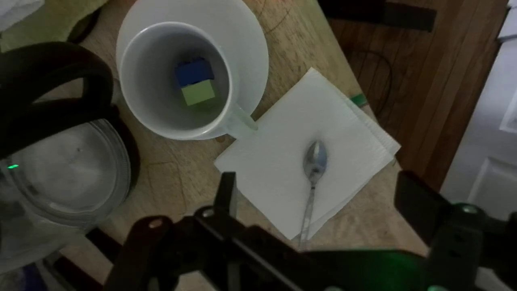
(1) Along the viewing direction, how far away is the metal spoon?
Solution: Around 34.4 centimeters.
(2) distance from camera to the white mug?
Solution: Around 27.7 centimeters.
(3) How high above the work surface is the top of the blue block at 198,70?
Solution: Around 4.6 centimeters.
